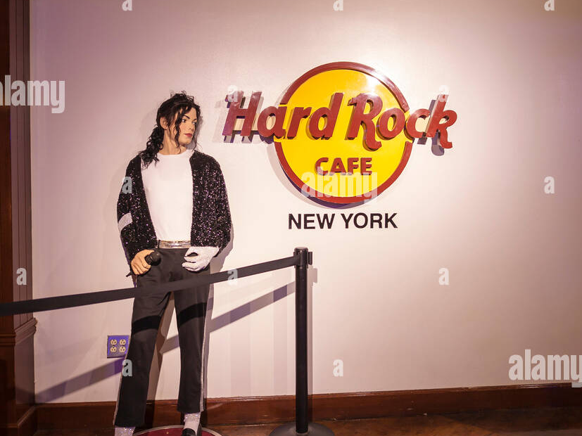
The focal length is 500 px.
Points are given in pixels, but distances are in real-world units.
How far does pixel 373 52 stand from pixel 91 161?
84.2 inches

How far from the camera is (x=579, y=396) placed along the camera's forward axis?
3.68 m

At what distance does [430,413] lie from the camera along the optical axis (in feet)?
12.0

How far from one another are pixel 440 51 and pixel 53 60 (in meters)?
2.74

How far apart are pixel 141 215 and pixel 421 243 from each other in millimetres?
1984

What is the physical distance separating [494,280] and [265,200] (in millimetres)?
1848

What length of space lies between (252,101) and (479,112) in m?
1.69

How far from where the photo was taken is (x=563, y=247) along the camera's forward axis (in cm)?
369

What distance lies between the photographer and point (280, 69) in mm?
3586

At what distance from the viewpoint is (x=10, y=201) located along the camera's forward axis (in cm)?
343

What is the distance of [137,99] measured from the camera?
3.59 m

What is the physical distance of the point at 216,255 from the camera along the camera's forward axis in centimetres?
348

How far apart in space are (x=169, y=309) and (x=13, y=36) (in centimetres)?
206

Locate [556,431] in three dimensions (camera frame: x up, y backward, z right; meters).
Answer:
(-1.50, -3.32, 1.86)

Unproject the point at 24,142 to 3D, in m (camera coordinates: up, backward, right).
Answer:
(0.51, -3.56, -1.79)

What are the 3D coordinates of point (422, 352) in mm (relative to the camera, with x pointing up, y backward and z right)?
(-1025, -3697, 1002)

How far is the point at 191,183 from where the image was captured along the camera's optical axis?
3320 millimetres

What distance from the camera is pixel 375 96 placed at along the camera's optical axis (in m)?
3.55
